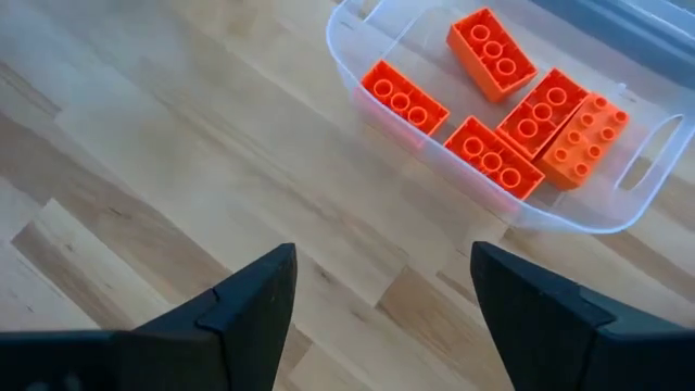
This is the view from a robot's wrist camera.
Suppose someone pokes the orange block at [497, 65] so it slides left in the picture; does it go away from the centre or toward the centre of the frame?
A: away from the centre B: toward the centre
B: toward the centre
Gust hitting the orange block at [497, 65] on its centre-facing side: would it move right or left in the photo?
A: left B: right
B: right
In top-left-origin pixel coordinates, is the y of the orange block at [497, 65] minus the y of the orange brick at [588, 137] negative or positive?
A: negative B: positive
A: negative
